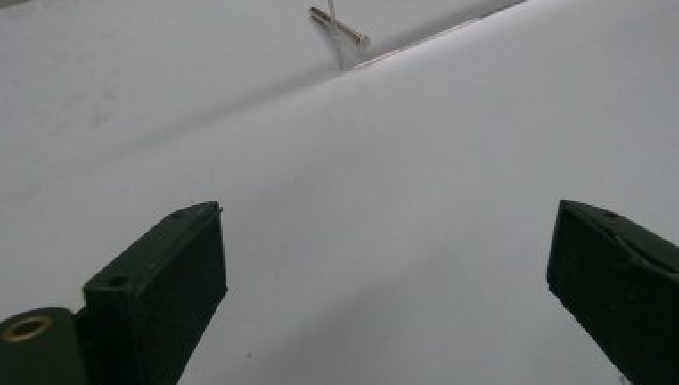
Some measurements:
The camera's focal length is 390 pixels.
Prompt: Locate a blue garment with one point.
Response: I can't spot any blue garment.

Prompt: Point to the small metal peg, then give the depth in centimetres.
Response: (344, 29), 25 cm

